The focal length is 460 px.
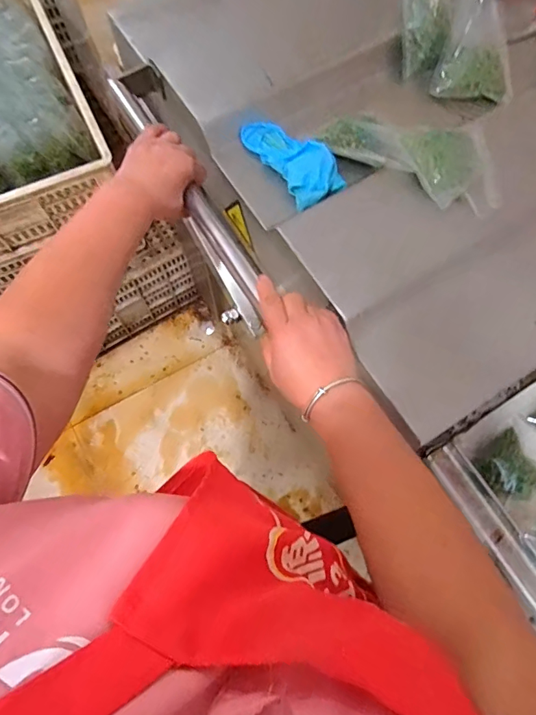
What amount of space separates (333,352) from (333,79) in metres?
0.384

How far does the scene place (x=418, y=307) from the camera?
0.485m

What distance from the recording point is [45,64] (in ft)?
3.442

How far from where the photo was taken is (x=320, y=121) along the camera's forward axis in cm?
57.7

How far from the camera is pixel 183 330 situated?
1503mm

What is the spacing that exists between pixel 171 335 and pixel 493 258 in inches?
44.66

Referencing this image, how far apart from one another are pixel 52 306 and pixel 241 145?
31.9 cm

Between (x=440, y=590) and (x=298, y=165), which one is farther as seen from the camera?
(x=298, y=165)

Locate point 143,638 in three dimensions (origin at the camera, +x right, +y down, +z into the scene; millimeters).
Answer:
(-51, 116, 192)

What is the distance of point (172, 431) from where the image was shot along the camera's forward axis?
139.1 centimetres

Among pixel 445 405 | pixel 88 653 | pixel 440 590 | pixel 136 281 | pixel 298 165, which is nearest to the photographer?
pixel 88 653

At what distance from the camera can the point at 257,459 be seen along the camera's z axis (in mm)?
1349

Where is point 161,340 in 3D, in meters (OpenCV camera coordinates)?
(-0.343, -0.053, 1.494)

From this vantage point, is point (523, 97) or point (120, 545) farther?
point (523, 97)

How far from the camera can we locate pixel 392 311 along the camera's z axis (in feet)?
1.581

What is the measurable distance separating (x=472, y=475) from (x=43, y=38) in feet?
3.985

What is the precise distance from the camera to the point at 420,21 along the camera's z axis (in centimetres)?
56.5

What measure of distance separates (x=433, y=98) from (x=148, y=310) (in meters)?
1.017

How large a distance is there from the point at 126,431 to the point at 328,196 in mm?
1096

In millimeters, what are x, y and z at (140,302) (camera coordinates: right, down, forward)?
(-369, -161, 1345)

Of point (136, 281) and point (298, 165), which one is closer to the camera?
point (298, 165)

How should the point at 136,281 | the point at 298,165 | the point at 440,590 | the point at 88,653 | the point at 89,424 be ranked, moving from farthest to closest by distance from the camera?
the point at 89,424 → the point at 136,281 → the point at 298,165 → the point at 440,590 → the point at 88,653

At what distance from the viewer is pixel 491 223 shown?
0.519 metres
